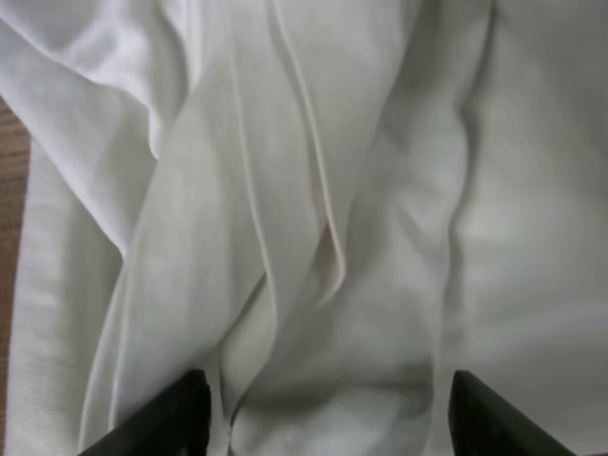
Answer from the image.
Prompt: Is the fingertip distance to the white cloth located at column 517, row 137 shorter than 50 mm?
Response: no

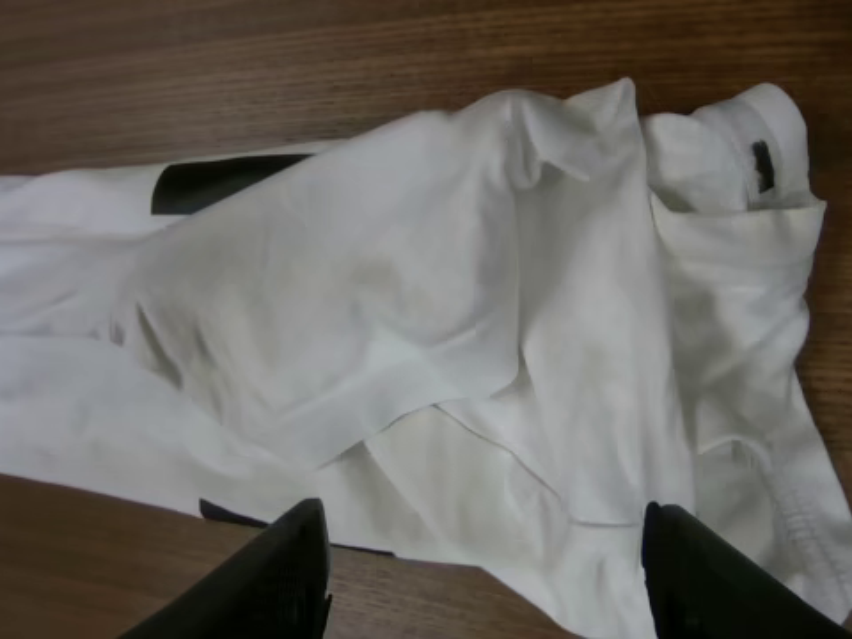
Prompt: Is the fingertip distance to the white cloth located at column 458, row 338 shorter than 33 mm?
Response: no

